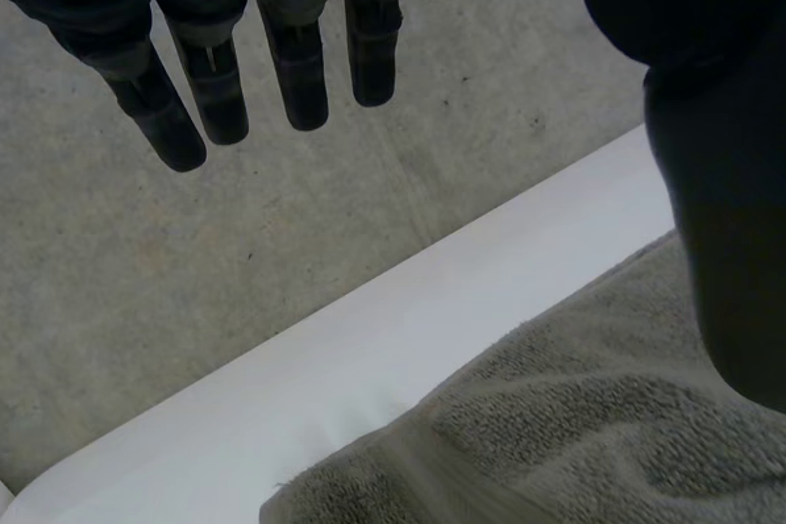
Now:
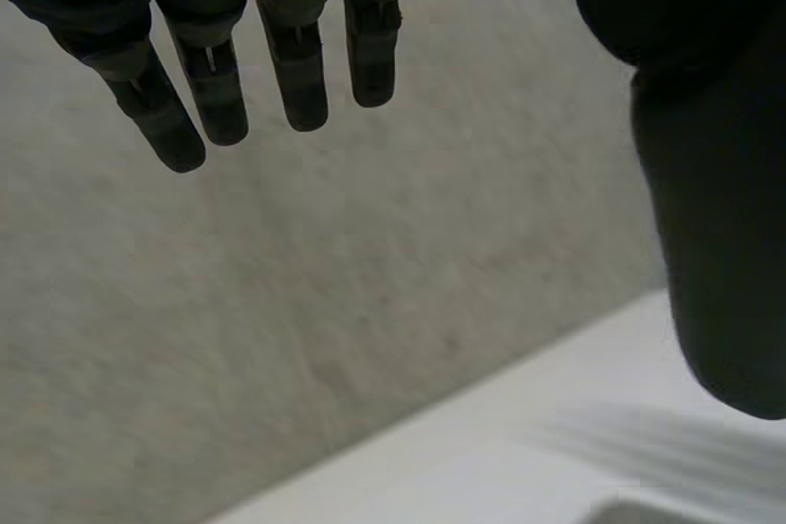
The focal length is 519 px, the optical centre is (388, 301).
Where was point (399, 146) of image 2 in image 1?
out of view
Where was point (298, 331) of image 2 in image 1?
[380, 115]
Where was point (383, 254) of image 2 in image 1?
[459, 26]
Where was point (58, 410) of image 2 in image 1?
[167, 205]
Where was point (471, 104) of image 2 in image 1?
out of view
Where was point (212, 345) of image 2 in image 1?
[298, 134]
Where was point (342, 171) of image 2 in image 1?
out of view
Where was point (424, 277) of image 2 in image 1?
[504, 49]
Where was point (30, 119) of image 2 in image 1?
out of view
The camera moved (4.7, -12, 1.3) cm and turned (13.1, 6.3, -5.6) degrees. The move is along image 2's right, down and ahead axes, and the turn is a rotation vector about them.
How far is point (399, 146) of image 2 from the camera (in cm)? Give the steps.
Same point in image 1: out of view, so can't triangulate
Depth ≈ 70.5 cm
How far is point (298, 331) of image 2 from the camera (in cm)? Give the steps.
Same point in image 1: (380, 115)
Lens distortion: small
Without the rotation = (380, 115) rotated by (-13.1, -6.3, 5.6) degrees = (336, 237)
Parallax in y = 237 - 331 = -94 px
Pixels from centre = 237 - 301 = -64 px
Depth = (focal length × move down - pixels from centre × move ahead) / parallax = (519 × (-12) - (-64) × 1.3) / (-94) = (-6228 - (-83.2)) / (-94) = -6144.8 / (-94) = 65.4 cm
